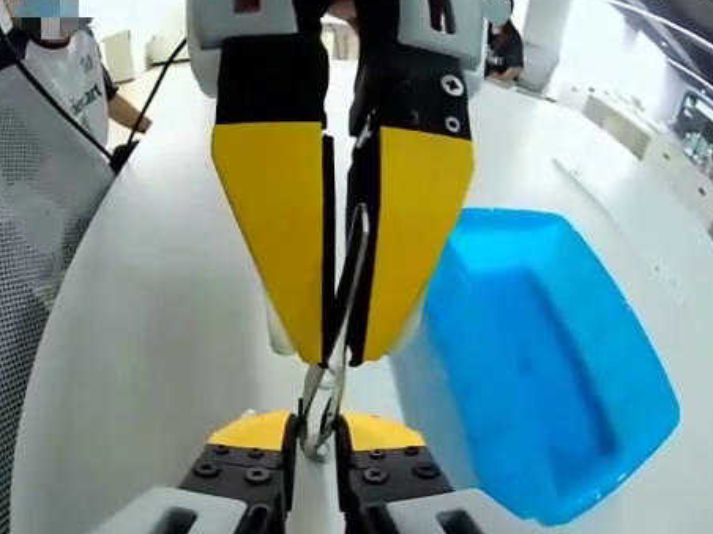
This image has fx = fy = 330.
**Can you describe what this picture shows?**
Two yellow-and-black grippers hold a thin, shiny metal object above a white table with a blue plastic bin on it, while people are partly visible in the background of a bright room.

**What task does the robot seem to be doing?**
Two grippers seem to be handling a thin metal object between them, perhaps passing it from one to the other.

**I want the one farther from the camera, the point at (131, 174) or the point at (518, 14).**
The point at (518, 14), I'd say.

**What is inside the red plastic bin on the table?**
The bin is blue, not red, and it looks empty.

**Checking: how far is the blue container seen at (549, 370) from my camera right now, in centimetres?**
Around 17.6 cm.

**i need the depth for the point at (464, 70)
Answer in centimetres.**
About 6.6 cm.

